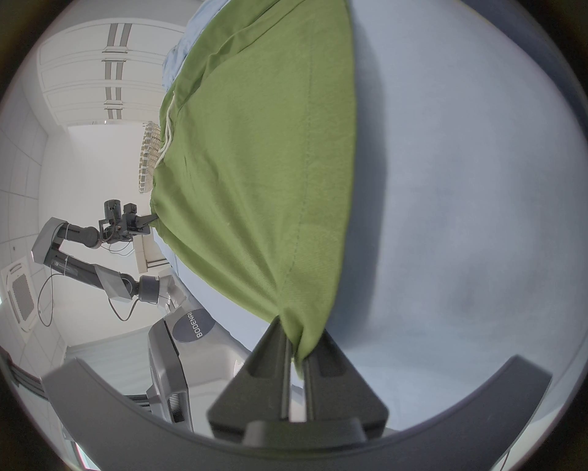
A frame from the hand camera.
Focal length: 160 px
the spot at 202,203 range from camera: 6 inches
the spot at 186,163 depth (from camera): 6 inches
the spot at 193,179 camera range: 6 inches
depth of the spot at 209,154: 5 inches
